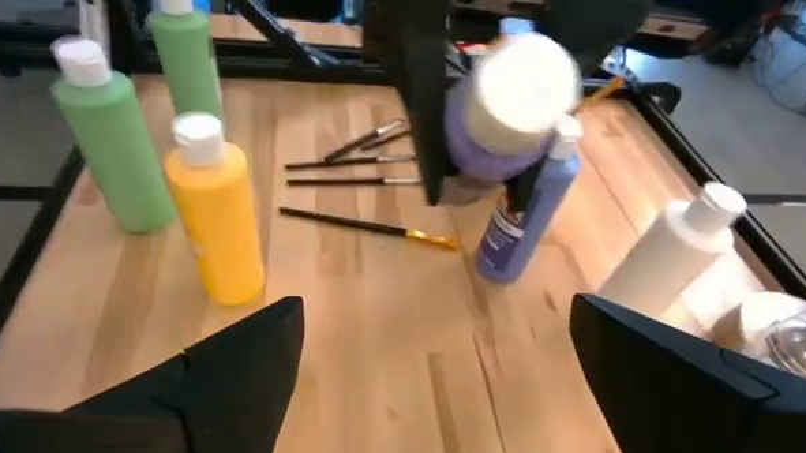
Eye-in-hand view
Sorting by position in the frame with the lowest in the image listed first, which of the white cap at (79, 55) or the purple paint bottle at (516, 229) comes first?
the purple paint bottle
Would a left-to-right scan of this photo reach the white cap at (79, 55) before the purple paint bottle at (516, 229)?
yes
To slide the white cap at (79, 55) horizontally in the image until it touches the purple paint bottle at (516, 229), which way does the white cap at (79, 55) move, right or left?
right
If the screen darkens row by row starting at the top, which of the purple paint bottle at (516, 229) or the white cap at (79, 55) goes dark first?
the white cap
